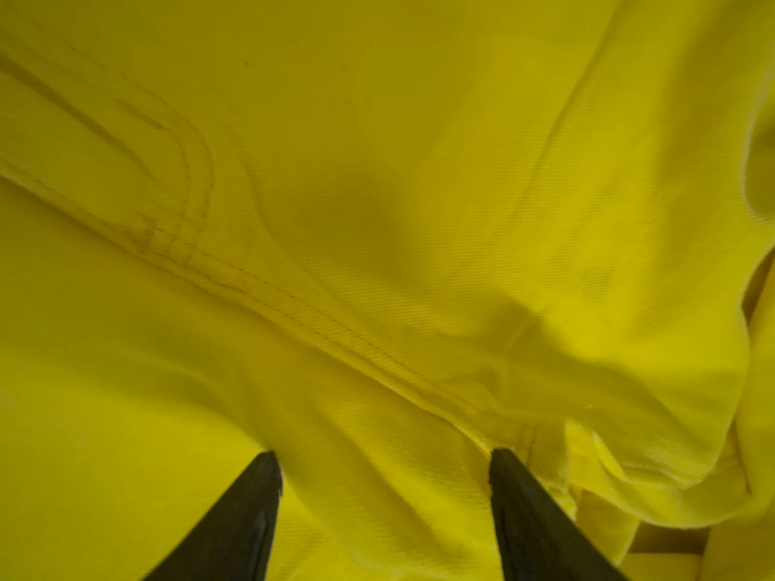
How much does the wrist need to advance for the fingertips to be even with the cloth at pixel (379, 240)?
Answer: 51 mm
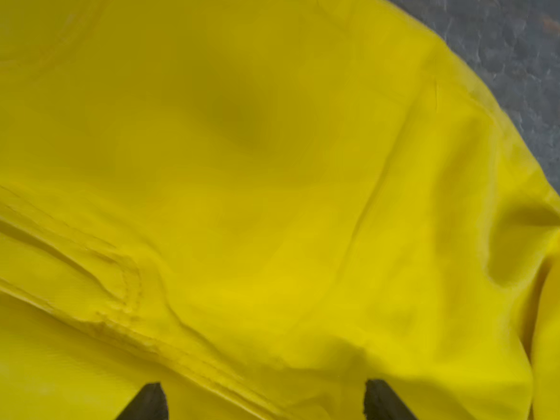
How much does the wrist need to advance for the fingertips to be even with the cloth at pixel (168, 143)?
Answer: 96 mm
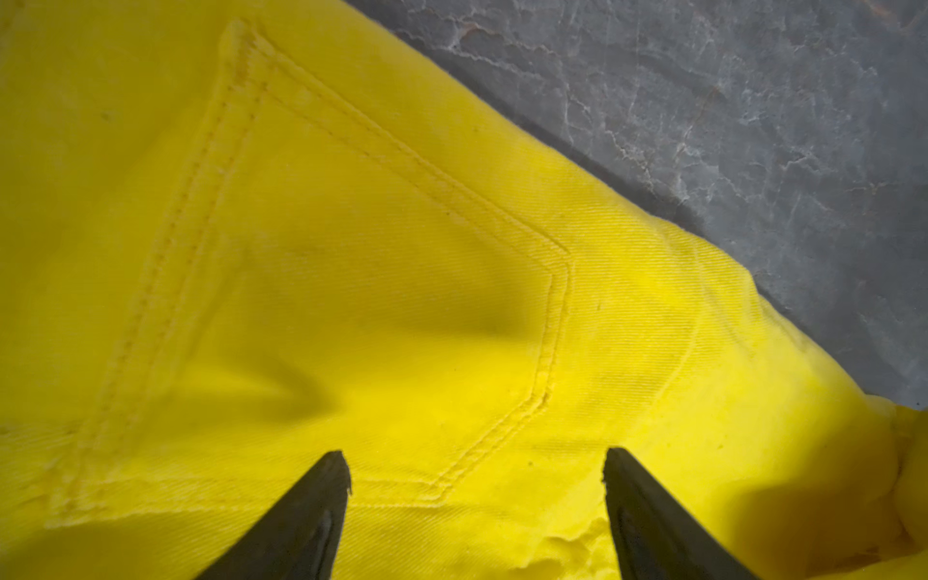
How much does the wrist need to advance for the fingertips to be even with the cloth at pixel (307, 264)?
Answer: 26 mm
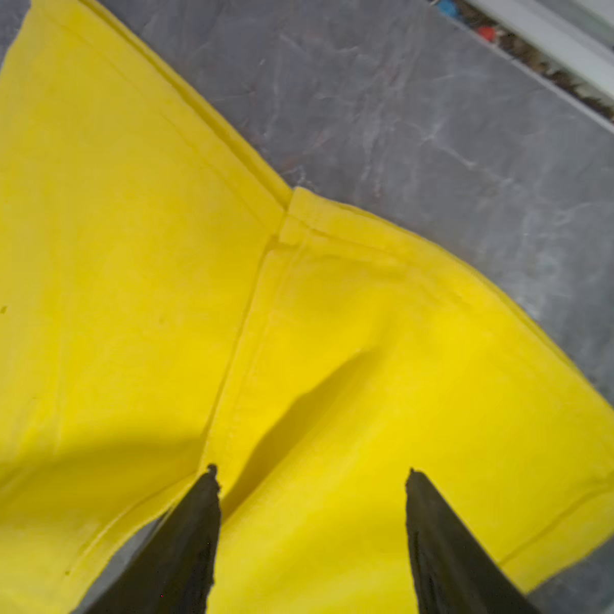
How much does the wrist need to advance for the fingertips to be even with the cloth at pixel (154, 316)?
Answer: 96 mm
